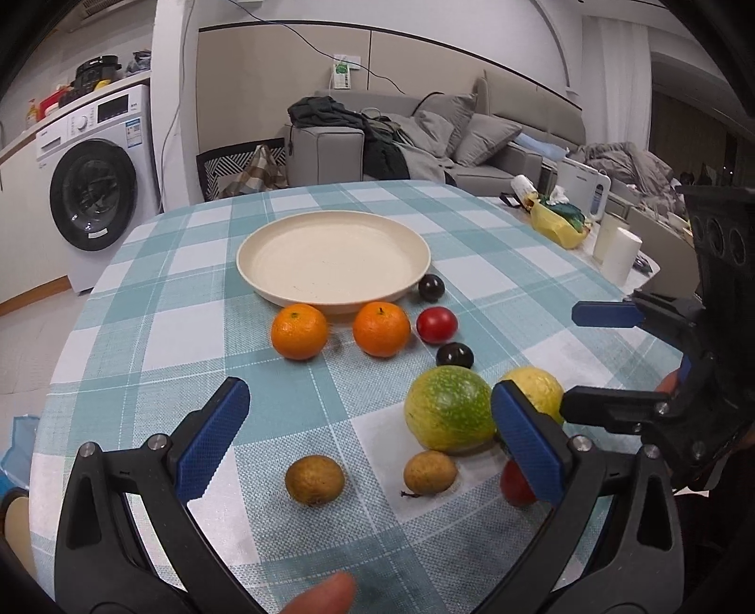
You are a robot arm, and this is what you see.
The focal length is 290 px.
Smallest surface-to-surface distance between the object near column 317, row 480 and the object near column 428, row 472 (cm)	3.1 centimetres
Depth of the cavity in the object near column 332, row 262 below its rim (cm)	2.4 centimetres
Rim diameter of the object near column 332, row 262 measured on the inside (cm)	19.1 centimetres
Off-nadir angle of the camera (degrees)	51 deg
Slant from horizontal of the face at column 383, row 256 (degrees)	2 deg
